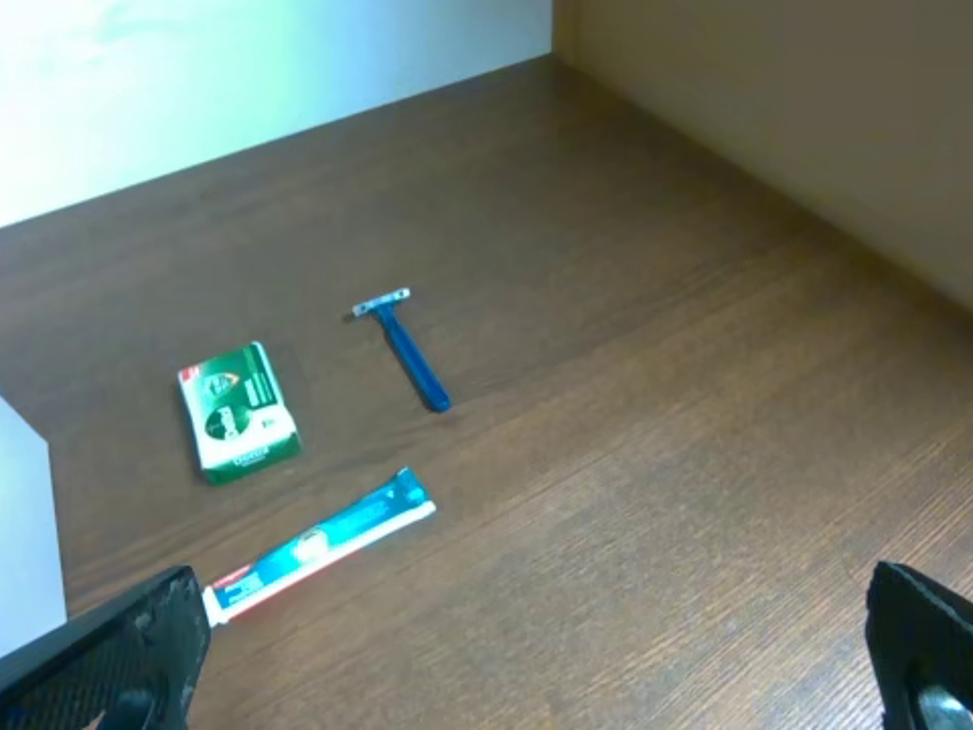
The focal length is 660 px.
If the arm on the image's left takes whichever of the two is further left, which does it take, the toothpaste tube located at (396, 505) or the green packet located at (244, 424)?
the green packet
A person facing the same way as the camera: which side of the toothpaste tube is the green packet located at (244, 424) on for them, right or left?
left
